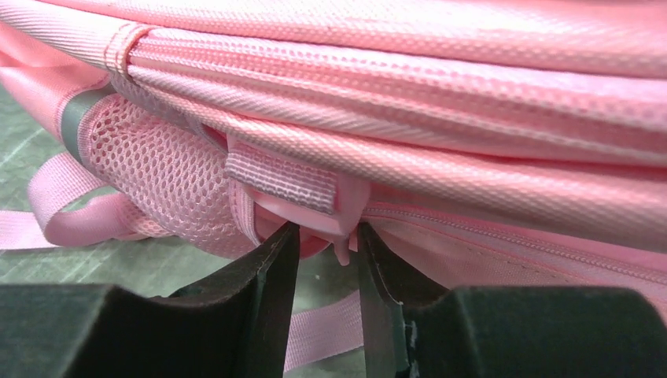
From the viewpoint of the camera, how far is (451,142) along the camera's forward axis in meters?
0.070

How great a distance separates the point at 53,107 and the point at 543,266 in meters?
0.191

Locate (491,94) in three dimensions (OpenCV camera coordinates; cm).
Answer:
(2.7, -1.7, 6.1)

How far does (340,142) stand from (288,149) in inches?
0.55

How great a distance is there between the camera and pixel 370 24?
6.7 cm

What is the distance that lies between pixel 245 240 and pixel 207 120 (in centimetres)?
5.4

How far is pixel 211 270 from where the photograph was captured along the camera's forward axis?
0.194m

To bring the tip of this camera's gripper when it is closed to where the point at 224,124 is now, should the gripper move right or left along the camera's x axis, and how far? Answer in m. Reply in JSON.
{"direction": "left", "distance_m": 0.024}

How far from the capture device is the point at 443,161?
0.235 ft

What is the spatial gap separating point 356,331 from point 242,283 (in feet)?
0.353

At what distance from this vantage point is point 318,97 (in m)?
0.075

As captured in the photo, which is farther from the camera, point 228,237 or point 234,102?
point 228,237

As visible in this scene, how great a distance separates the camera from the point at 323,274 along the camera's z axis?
186mm

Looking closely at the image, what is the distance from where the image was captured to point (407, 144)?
0.076 metres

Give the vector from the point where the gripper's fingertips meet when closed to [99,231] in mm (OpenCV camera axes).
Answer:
(-122, 5, 31)

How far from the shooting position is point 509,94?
0.197 feet

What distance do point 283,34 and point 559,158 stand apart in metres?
0.062

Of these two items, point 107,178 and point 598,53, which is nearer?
point 598,53

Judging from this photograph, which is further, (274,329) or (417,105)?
(274,329)

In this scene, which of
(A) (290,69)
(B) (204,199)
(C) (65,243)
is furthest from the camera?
(C) (65,243)

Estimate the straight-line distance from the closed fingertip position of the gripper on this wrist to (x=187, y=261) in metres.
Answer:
0.099

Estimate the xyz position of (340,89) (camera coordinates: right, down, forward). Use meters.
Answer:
(0.000, -0.021, 0.073)

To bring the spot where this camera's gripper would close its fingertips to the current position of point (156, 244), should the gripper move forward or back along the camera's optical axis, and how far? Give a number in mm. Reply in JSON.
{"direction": "forward", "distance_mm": 54}

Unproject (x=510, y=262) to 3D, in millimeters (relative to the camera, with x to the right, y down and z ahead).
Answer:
(62, 27, 124)

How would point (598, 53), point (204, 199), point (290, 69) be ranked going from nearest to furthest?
point (598, 53)
point (290, 69)
point (204, 199)

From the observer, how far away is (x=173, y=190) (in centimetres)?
12.2

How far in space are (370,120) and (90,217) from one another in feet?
0.562
